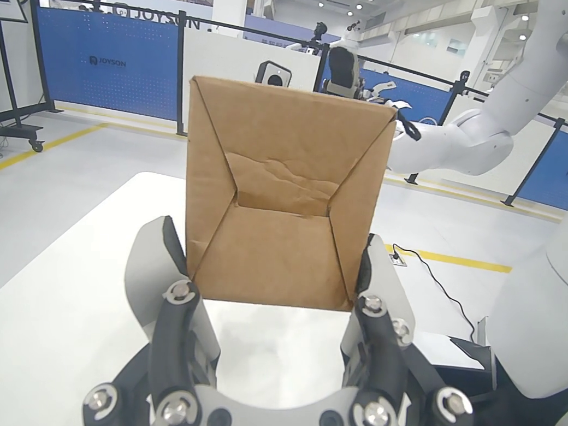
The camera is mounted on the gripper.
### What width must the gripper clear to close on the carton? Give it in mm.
~77 mm

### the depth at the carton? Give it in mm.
~104 mm

